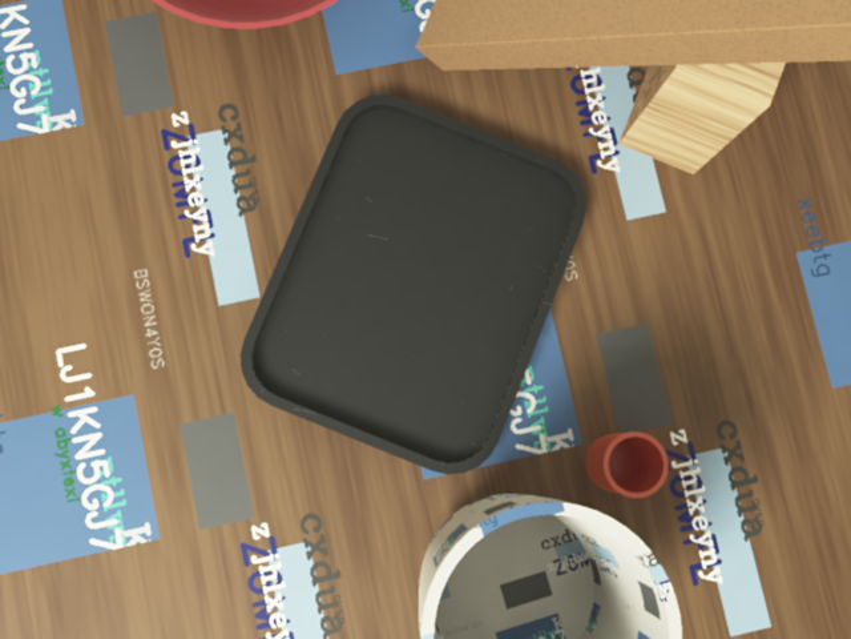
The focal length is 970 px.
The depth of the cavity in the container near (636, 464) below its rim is 4.3 centimeters.
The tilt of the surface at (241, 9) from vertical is 47°.
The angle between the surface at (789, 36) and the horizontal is 90°.
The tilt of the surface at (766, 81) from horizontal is 0°.
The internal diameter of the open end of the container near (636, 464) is 2.6 centimeters.
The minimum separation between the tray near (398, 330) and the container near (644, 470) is 4.5 centimeters.
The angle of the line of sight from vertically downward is 8°.
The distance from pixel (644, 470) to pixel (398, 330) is 14.2 centimeters.
